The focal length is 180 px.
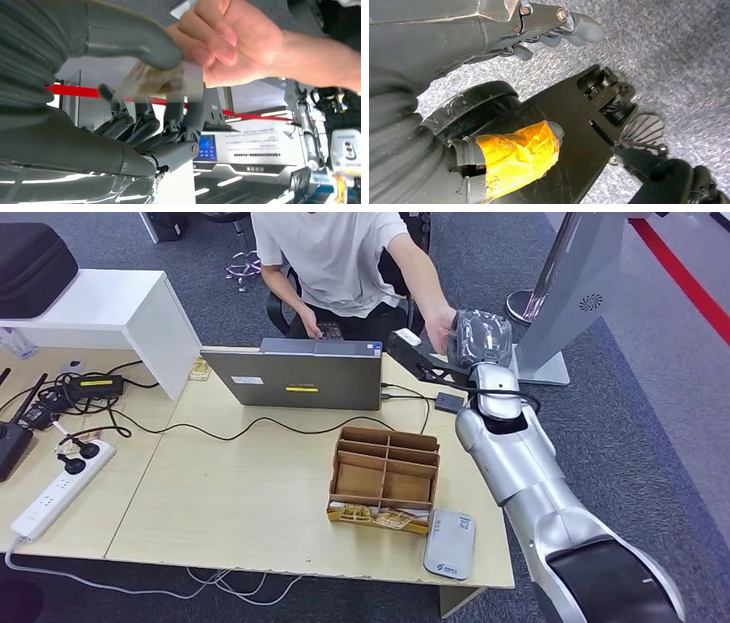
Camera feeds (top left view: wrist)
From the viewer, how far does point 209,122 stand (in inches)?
46.81

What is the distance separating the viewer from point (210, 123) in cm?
118.8
